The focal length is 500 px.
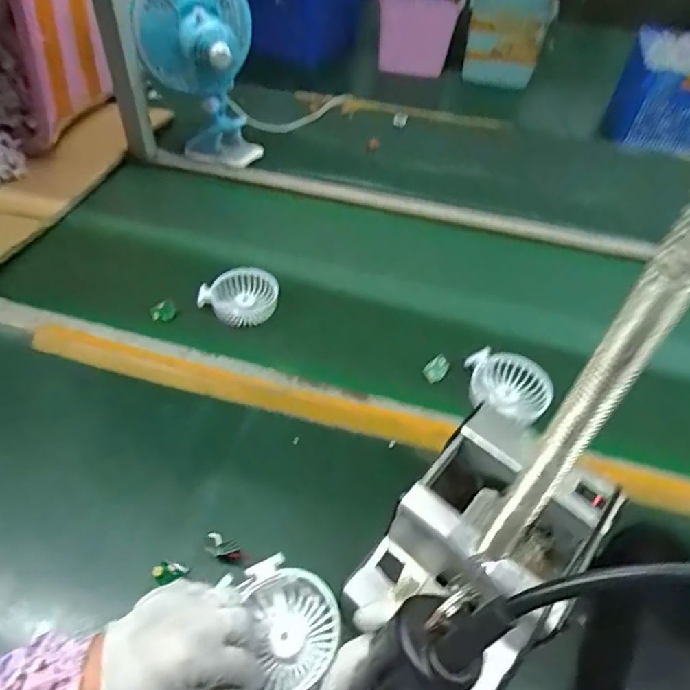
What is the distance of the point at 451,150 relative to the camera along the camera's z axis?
1129 mm

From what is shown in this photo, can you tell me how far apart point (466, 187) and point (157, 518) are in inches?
30.60

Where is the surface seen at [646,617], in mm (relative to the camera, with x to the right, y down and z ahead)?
(248, 224, 429)

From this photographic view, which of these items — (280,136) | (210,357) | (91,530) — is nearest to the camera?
(91,530)

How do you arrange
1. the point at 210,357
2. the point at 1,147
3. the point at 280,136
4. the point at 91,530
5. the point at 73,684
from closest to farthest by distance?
the point at 73,684
the point at 91,530
the point at 210,357
the point at 1,147
the point at 280,136

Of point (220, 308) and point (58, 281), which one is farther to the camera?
point (58, 281)

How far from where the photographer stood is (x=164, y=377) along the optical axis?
23.70 inches

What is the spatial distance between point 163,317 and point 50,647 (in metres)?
0.40

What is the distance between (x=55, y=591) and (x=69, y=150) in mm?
721

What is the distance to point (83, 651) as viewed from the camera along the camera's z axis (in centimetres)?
34.7

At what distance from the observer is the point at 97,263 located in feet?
2.52

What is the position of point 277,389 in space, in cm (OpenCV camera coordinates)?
(-8.1, 5.2, 59.6)

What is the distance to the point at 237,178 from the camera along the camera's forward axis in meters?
0.88

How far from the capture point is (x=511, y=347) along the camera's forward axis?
0.66 m

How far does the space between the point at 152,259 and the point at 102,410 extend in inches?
12.28

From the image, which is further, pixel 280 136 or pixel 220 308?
pixel 280 136

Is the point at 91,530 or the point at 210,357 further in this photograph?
the point at 210,357

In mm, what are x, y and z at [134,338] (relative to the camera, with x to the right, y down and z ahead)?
(-270, -9, 638)

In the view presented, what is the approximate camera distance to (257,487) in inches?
21.04

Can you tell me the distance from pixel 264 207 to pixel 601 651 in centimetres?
76.9

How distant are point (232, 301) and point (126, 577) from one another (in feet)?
1.16

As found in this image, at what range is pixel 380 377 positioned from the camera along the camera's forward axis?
26.49 inches

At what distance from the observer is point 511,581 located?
1.116 feet
